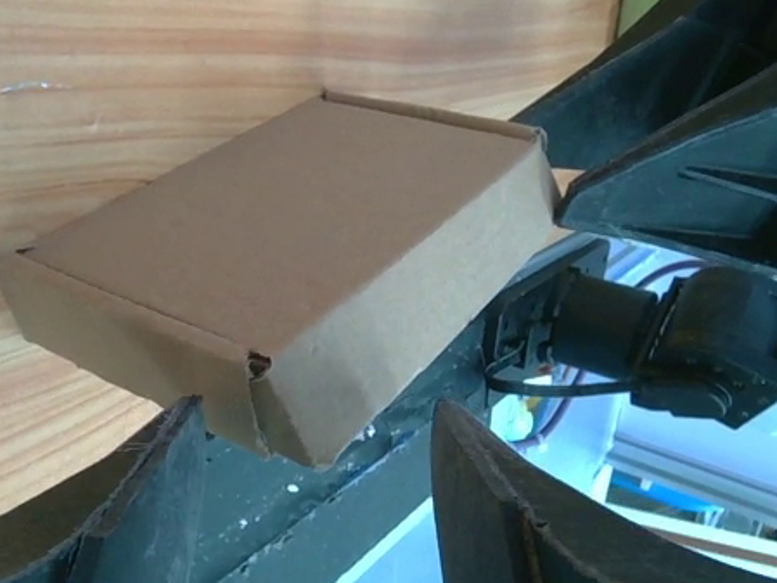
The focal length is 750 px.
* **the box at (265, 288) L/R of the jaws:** Left
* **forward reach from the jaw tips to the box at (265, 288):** 25 mm
